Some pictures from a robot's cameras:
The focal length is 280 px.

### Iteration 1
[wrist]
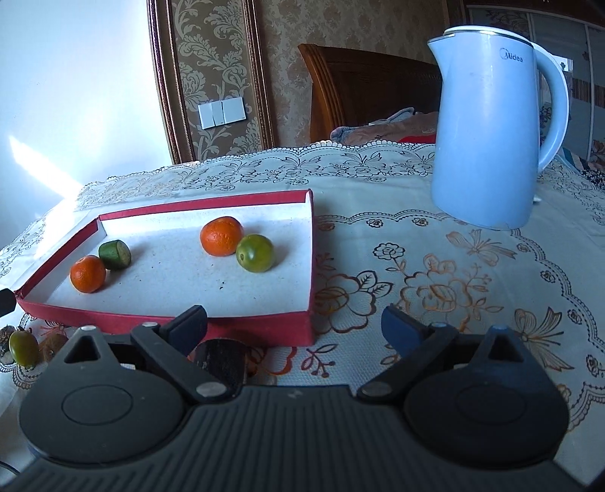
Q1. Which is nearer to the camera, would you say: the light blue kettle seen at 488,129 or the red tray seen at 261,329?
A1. The red tray

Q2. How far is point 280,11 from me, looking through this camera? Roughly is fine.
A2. 95 cm


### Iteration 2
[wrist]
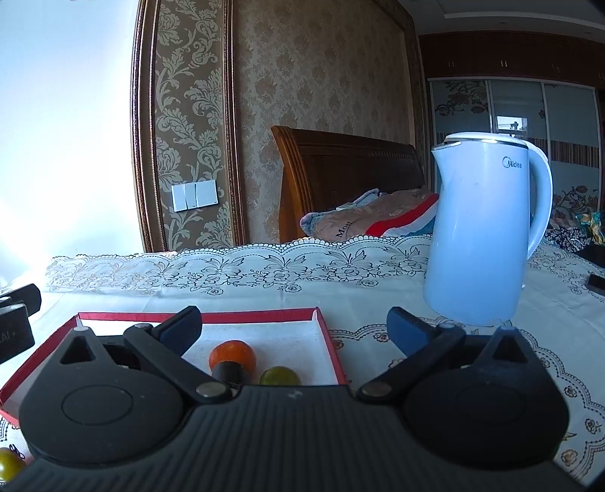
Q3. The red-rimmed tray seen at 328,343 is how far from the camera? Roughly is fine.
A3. 25 cm


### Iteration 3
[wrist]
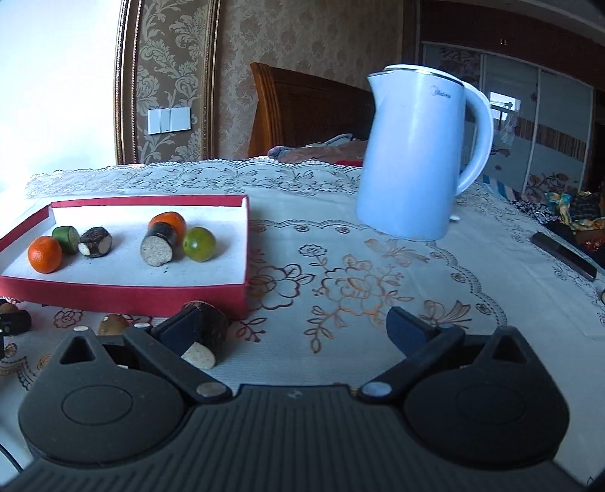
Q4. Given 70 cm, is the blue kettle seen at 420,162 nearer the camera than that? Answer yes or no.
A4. Yes

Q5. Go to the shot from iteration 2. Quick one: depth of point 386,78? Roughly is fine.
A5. 205 cm

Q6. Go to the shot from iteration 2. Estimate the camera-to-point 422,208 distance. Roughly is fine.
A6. 156 cm

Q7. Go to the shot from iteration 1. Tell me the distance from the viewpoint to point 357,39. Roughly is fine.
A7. 126 cm

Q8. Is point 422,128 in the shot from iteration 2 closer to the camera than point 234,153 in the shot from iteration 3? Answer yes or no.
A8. No

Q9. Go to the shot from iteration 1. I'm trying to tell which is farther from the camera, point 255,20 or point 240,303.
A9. Point 255,20

